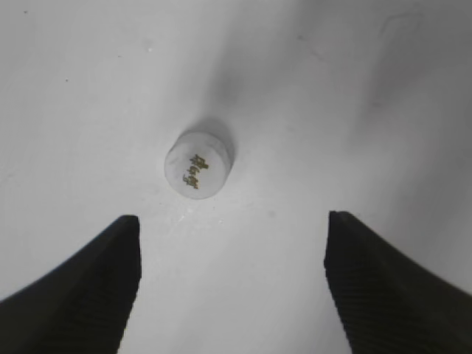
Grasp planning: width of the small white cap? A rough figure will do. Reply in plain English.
To fit around the small white cap, the fingers should spread 3 centimeters.
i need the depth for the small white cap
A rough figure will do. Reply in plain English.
The range from the camera to the small white cap is 16 centimeters.
